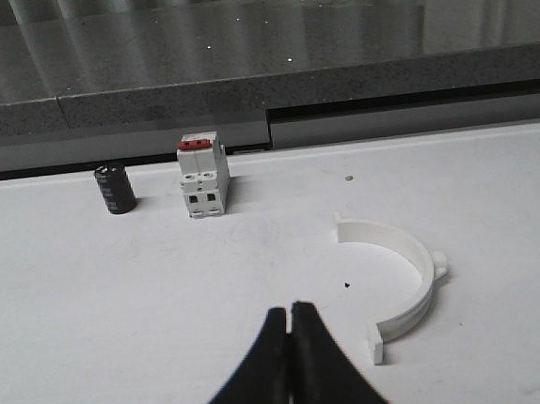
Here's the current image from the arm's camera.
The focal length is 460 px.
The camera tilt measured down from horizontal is 31°.
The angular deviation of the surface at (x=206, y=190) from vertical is 1°.
